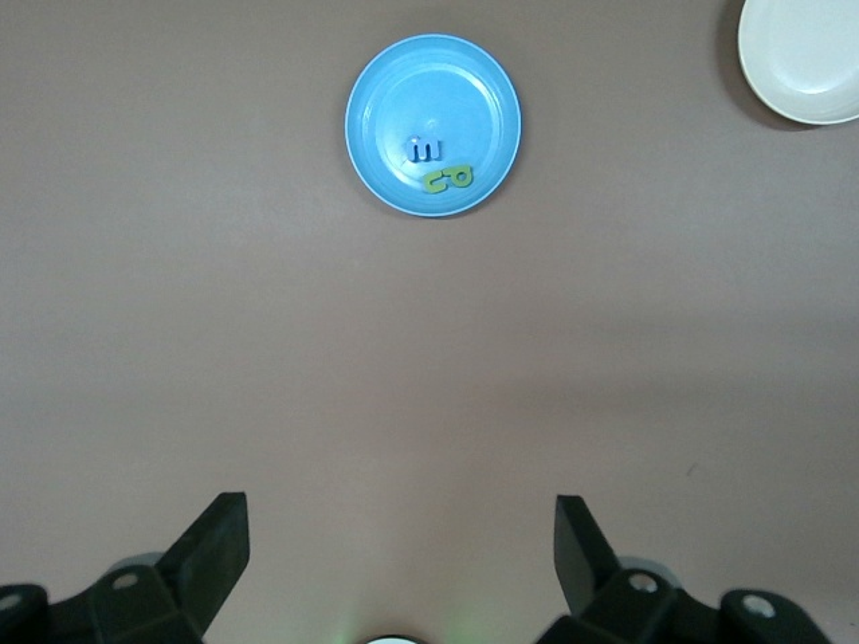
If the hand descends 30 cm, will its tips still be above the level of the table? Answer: yep
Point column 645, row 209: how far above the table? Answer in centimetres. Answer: Its height is 0.0 cm.
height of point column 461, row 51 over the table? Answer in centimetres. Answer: Its height is 1.8 cm.
